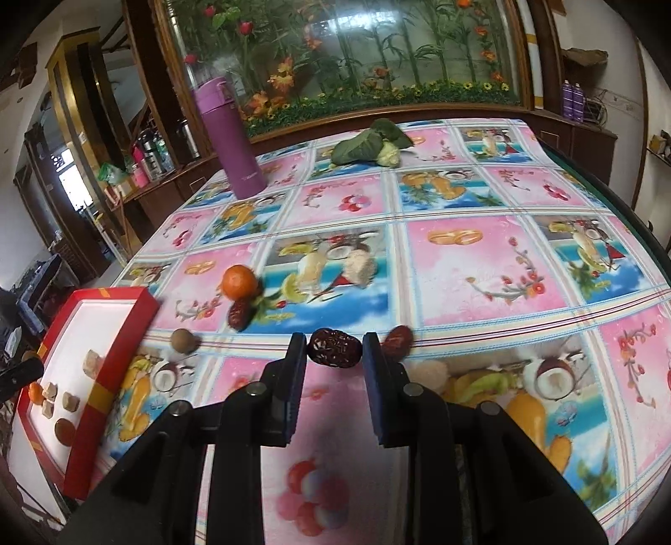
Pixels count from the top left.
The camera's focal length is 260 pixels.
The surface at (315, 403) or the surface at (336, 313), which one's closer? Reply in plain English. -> In this photo, of the surface at (336, 313) and the surface at (315, 403), the one closer to the camera is the surface at (315, 403).
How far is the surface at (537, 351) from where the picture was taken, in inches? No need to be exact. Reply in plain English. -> Along the camera's viewing axis, the surface at (537, 351) is 5 in out.
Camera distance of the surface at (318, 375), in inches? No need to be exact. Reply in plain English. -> The surface at (318, 375) appears at a camera distance of 6 in.
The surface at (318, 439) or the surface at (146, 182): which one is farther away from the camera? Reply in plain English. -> Of the surface at (318, 439) and the surface at (146, 182), the one farther from the camera is the surface at (146, 182).
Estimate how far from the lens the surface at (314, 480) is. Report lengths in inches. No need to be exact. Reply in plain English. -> Judging by eye, the surface at (314, 480) is 4 in from the camera.
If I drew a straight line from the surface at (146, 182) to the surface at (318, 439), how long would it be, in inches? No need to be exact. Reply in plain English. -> Taking depth into account, the surface at (146, 182) and the surface at (318, 439) are 77 in apart.
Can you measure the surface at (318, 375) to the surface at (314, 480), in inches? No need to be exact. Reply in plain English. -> The actual distance between the surface at (318, 375) and the surface at (314, 480) is close to 3 in.
